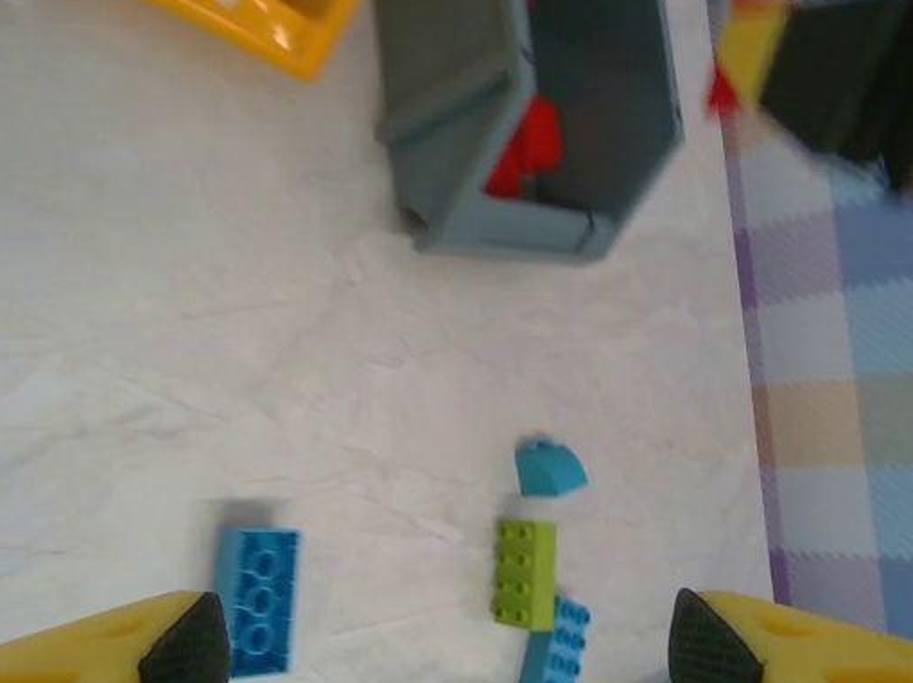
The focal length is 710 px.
Q1. A person stands in front of the camera, facing it. Which of their hands, left or right, is farther from the blue brick at (260,597)?
A1. left

Q2. Seen from the wrist camera, if the green brick at (524,570) were carried over to a box held by the gripper, which way would the green brick at (524,570) move, left or right?
A2. left

Q3. Taking the gripper as zero, is the blue brick at (260,597)'s sideways error toward the camera's left or right?
A3. left

